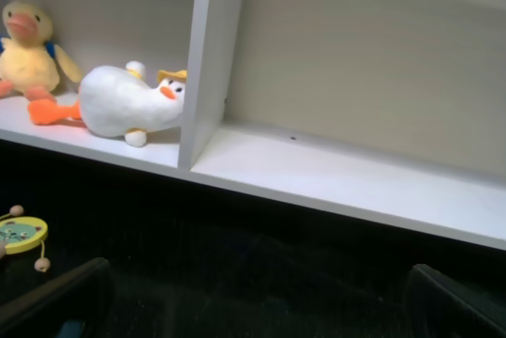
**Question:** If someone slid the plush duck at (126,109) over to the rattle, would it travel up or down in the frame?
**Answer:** Down.

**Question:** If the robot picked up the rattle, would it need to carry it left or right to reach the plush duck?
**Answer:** Right.

